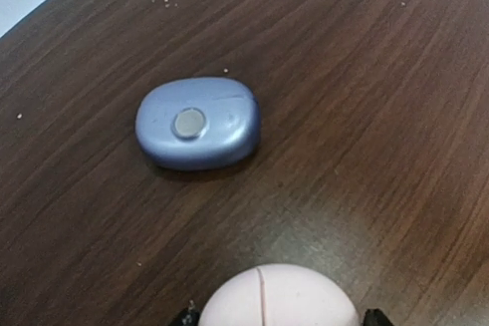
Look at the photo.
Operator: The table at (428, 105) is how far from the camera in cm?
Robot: 18.5cm
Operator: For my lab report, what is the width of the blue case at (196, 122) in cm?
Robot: 6.1cm
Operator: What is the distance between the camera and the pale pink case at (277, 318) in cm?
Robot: 8.1cm
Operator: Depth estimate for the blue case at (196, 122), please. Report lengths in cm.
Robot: 15.0cm
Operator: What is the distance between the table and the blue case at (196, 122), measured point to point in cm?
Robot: 13.3cm
